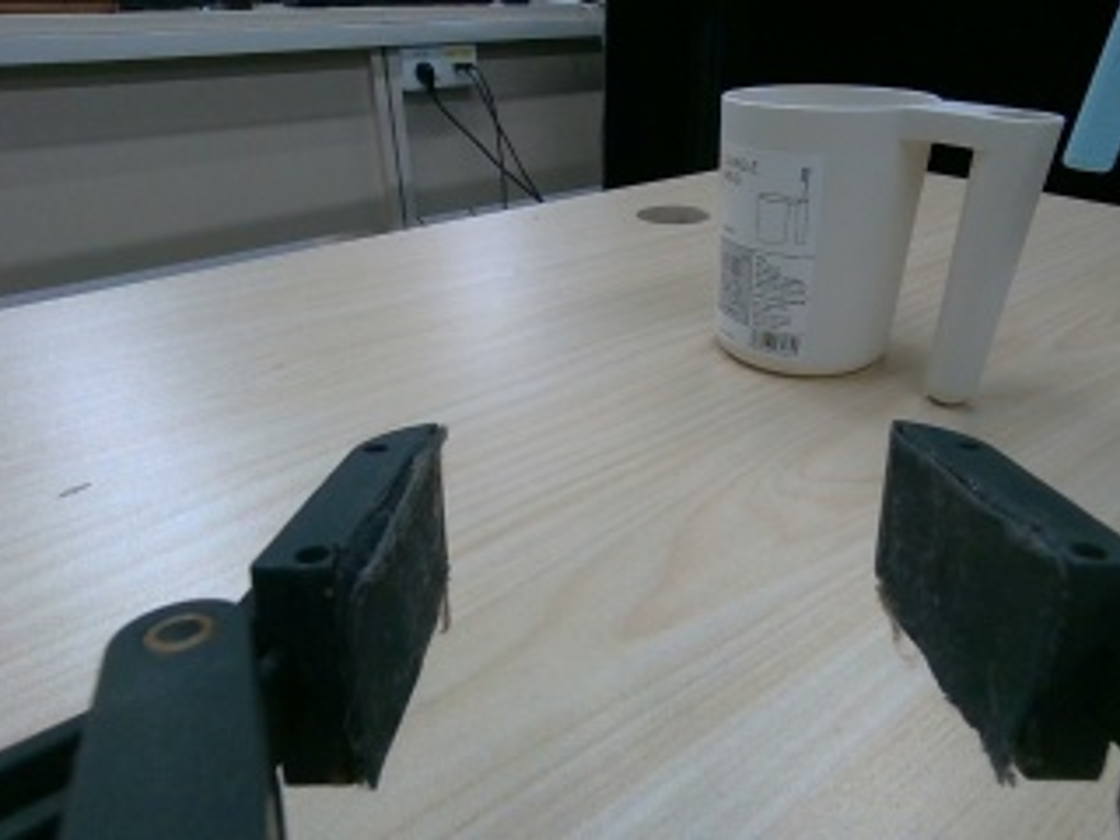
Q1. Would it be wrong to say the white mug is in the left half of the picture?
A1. Yes

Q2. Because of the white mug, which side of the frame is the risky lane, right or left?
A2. Right

